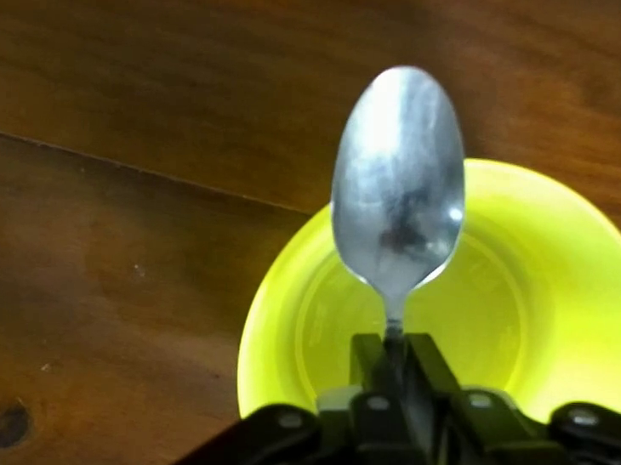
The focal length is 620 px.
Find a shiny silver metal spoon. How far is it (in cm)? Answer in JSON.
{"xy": [398, 184], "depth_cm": 15.4}
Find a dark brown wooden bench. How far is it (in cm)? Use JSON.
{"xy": [31, 295], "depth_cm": 21.2}
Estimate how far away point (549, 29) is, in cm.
20.4
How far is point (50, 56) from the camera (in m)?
0.198
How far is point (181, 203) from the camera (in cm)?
20.8
